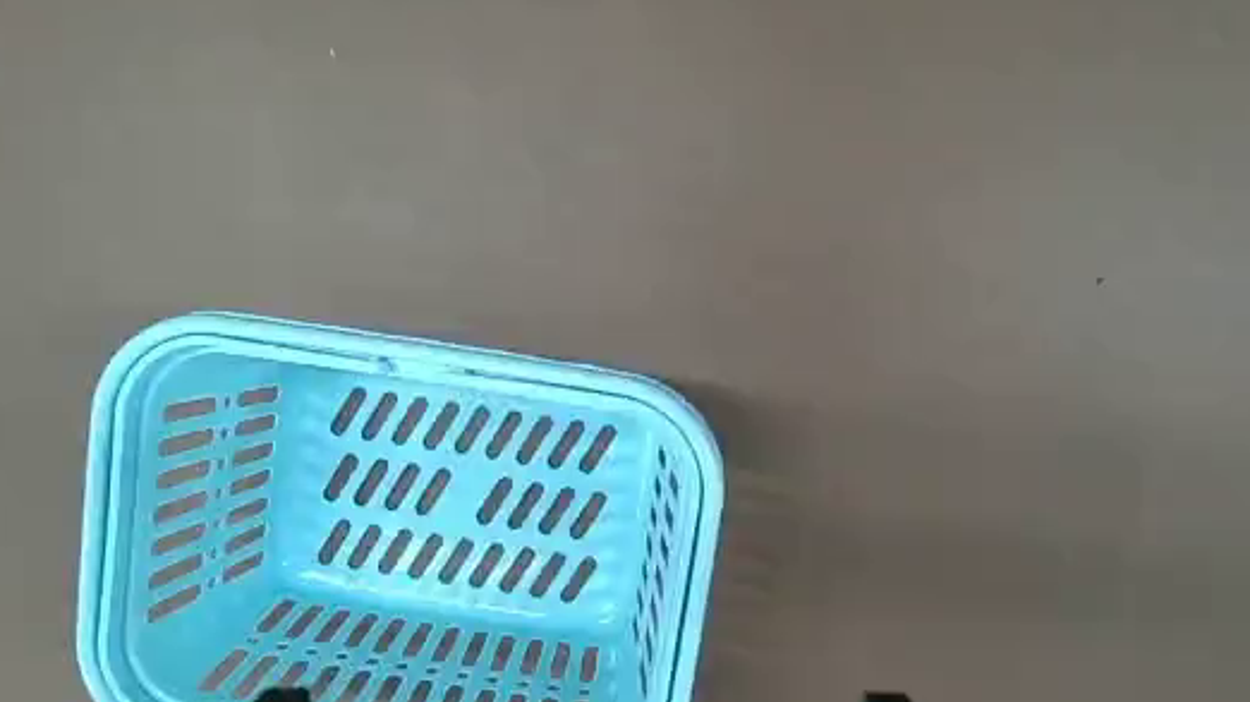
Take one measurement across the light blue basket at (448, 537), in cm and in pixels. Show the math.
Physical span ≈ 32.1 cm
Opposite edges: (83, 515), (703, 611)
Span in the image = √((703 - 83)² + (611 - 515)²) = 627 px
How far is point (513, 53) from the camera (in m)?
0.61
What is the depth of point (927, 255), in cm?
62.2
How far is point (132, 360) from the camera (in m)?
0.46
